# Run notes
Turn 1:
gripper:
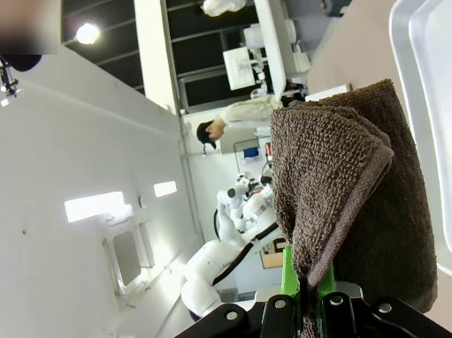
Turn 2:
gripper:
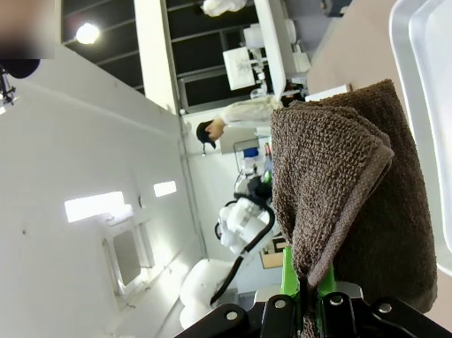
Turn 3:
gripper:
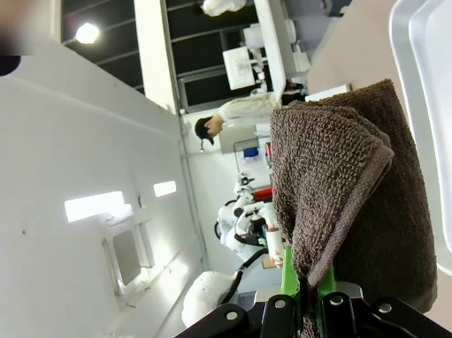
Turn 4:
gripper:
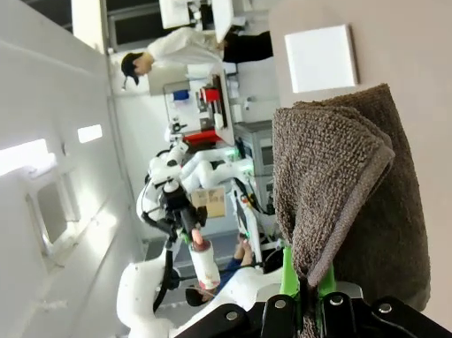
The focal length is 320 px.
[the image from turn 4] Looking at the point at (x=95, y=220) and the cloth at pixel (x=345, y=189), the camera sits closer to the cloth at pixel (x=345, y=189).
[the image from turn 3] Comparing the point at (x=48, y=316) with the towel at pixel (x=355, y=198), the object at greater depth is the point at (x=48, y=316).
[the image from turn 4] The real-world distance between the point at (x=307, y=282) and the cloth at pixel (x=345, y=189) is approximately 0.04 metres.
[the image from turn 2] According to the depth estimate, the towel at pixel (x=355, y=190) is 0.11 metres from the camera.
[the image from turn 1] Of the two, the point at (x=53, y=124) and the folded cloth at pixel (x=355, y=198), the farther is the point at (x=53, y=124).
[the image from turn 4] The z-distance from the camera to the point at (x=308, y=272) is 0.12 metres.
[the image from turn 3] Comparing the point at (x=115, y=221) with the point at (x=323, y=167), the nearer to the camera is the point at (x=323, y=167).
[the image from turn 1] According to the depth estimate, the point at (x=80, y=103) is 2.94 metres from the camera.
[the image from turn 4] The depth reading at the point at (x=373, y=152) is 0.10 metres.
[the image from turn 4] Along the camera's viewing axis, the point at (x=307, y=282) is 0.12 metres out.
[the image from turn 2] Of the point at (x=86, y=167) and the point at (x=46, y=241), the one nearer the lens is the point at (x=46, y=241).
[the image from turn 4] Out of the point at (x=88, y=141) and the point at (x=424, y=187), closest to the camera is the point at (x=424, y=187).
